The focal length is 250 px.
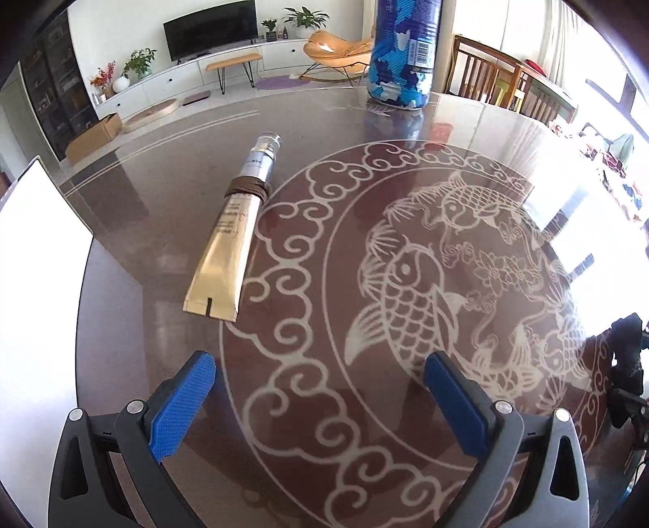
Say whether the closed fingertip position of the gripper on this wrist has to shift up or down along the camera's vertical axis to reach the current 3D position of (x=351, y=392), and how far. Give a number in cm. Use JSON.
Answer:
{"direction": "down", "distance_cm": 1.9}

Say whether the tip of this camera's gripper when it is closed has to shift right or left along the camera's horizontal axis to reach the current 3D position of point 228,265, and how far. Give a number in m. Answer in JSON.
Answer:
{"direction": "left", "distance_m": 0.052}

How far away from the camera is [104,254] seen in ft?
0.521

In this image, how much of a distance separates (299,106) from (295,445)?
35.5 cm

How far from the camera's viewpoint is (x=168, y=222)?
0.171 m

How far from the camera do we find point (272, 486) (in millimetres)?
90

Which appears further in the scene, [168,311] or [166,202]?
[166,202]

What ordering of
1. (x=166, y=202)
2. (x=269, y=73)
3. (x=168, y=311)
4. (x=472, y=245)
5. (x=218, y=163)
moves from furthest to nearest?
1. (x=269, y=73)
2. (x=218, y=163)
3. (x=166, y=202)
4. (x=472, y=245)
5. (x=168, y=311)

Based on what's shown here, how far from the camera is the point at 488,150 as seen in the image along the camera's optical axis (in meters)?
0.238

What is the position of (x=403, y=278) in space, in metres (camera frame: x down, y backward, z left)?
(-0.002, -0.145, -0.051)

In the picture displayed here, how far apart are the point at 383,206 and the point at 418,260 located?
0.164 feet

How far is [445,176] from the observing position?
19.8 centimetres

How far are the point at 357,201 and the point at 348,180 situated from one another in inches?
0.97

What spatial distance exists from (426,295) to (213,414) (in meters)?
0.136

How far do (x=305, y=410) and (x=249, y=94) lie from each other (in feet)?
7.218

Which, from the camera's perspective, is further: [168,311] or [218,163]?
[218,163]

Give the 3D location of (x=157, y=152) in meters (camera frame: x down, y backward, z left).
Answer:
(-0.161, -0.235, 0.200)

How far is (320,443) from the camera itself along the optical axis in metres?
0.101

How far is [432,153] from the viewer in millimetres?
217

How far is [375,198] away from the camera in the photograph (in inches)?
7.02

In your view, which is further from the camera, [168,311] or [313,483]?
[168,311]

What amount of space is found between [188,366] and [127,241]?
14.5 centimetres

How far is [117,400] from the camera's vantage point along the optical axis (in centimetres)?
10.5

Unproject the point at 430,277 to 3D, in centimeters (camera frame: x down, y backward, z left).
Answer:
(-0.3, -14.5, -7.0)

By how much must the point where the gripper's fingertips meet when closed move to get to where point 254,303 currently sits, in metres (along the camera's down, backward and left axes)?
(-0.023, -0.007, 0.035)

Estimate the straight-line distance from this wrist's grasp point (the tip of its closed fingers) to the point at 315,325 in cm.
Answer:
1.2

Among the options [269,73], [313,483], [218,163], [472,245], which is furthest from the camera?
[269,73]
